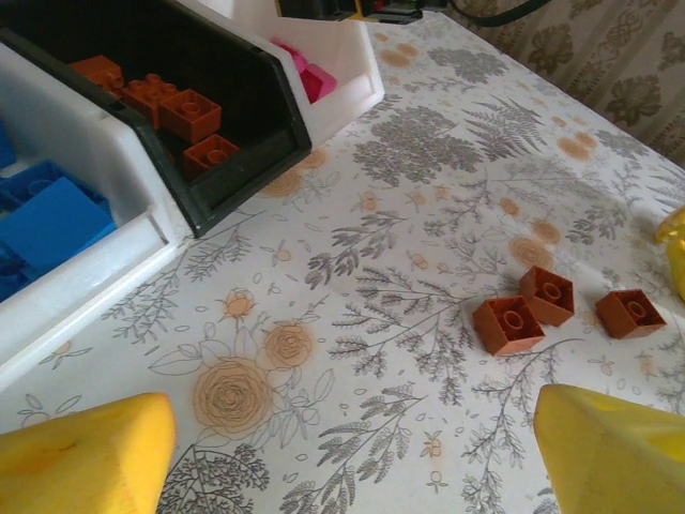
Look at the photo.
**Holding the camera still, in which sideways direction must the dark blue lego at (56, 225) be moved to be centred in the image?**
right

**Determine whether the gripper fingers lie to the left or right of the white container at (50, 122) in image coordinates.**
right

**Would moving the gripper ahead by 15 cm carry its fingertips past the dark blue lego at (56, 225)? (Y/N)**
Y

